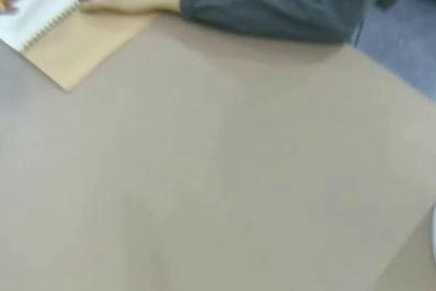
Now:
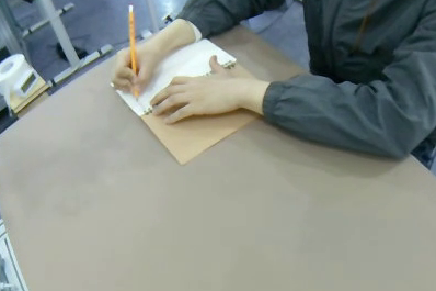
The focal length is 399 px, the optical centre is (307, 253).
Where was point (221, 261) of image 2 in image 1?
[127, 193]
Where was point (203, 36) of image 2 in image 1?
out of view
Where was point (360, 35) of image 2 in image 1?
out of view
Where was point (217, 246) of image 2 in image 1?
[119, 176]
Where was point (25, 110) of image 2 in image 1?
out of view
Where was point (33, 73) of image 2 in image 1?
out of view
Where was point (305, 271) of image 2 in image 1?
[228, 185]
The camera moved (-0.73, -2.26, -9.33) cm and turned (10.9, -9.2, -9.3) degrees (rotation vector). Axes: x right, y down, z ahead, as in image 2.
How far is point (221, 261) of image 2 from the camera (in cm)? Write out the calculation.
Match in image 1: (127, 193)
Lens distortion: too large to triangulate
Depth by eye ~ 52.0 cm
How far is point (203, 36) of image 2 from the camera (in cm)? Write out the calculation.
Match in image 1: out of view, so can't triangulate
Depth by eye ~ 71.1 cm
